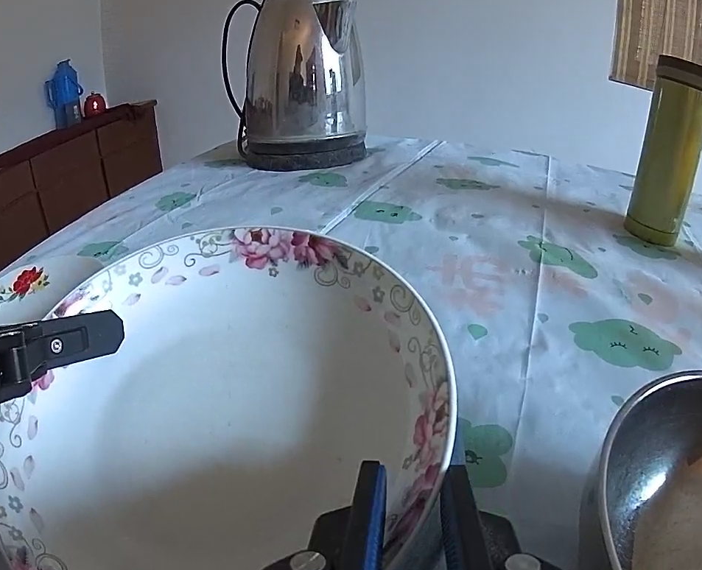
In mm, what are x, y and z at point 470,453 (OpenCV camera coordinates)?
(48, 68, 171)

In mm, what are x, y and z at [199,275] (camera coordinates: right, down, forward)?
(-69, -6, 201)

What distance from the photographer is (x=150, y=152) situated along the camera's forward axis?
222.7 centimetres

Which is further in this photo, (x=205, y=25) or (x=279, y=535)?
(x=205, y=25)

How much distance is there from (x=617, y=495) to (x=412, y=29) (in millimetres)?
1786

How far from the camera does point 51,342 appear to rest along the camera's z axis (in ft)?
0.455

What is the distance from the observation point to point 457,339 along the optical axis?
238 millimetres

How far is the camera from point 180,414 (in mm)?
169

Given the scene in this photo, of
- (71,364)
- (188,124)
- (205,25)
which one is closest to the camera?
(71,364)

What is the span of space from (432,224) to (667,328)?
0.202 metres

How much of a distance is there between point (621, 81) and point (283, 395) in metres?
1.745

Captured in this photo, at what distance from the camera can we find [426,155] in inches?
23.06

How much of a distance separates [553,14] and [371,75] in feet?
2.434

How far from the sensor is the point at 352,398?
0.531 feet

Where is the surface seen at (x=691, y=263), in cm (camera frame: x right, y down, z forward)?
(30.8, -3.3, 33.1)

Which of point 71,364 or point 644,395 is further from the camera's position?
point 71,364

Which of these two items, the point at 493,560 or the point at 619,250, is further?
the point at 619,250

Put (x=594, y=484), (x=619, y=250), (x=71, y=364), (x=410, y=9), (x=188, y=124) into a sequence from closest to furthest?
(x=594, y=484) < (x=71, y=364) < (x=619, y=250) < (x=410, y=9) < (x=188, y=124)

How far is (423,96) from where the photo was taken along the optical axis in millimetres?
1651

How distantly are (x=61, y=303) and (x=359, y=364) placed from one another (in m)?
0.131

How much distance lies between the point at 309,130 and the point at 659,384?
48.7 centimetres

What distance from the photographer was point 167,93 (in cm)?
210.6

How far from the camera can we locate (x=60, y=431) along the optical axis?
14.8 centimetres
